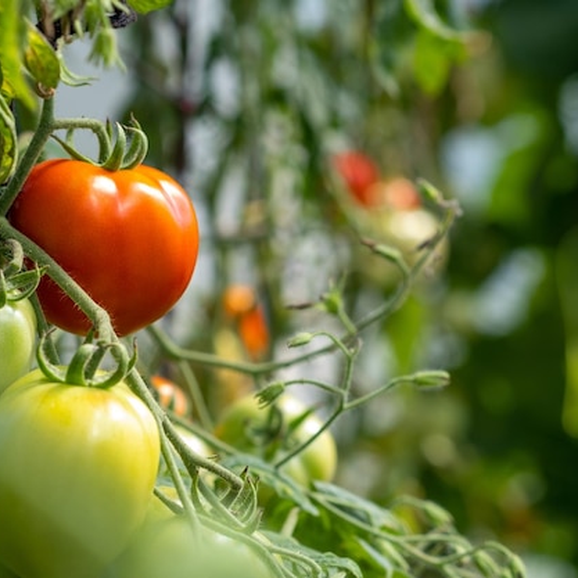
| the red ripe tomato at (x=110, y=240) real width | 7 cm |
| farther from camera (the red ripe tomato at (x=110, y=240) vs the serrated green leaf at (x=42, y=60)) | The red ripe tomato |
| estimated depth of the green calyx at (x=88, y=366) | 63 cm |
